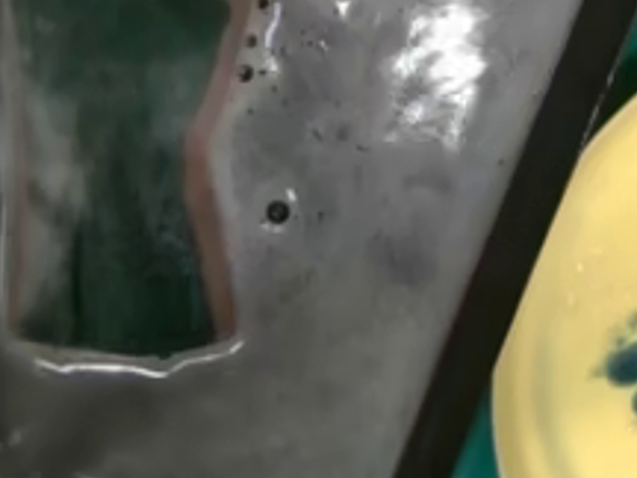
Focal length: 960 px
Q: Measure the spot at (620, 184) to the spot at (620, 458), straight line. [centimeters] Leave out the unit.
A: 7.6
Q: Depth reading at the spot at (113, 92), in centimeters? Leave out the unit.
A: 22.3
Q: I want to know how far the spot at (396, 72) is from the spot at (113, 92). [centimeters] Leave out the unit.
A: 6.9
